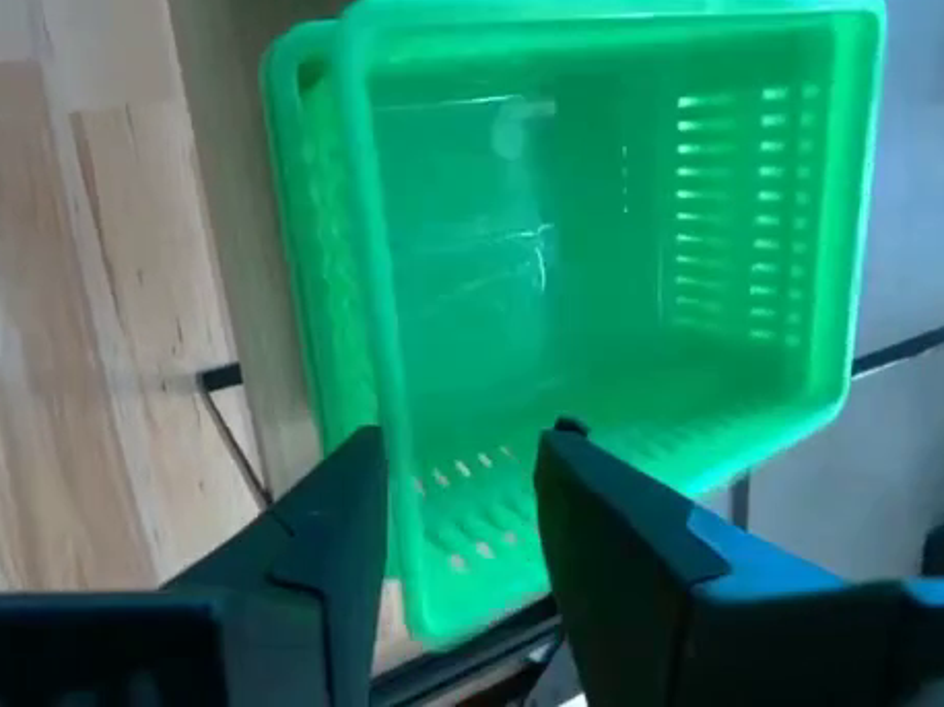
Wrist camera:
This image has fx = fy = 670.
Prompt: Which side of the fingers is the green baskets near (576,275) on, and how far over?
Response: right: 46 millimeters

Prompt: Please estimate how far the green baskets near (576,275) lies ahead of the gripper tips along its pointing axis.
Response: about 114 millimeters

